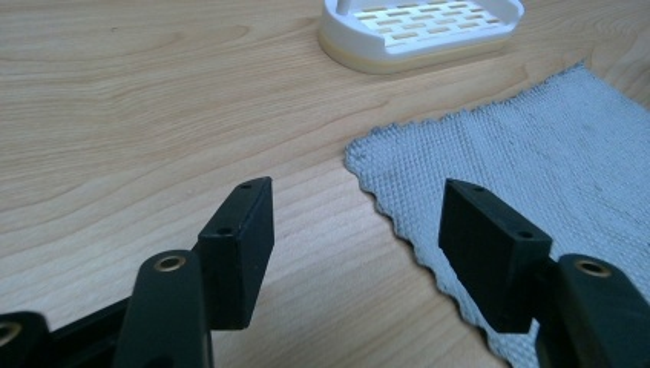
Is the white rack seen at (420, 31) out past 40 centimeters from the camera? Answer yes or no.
no
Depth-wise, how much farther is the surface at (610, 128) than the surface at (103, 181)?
roughly 8 centimeters
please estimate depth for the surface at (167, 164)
roughly 14 centimeters
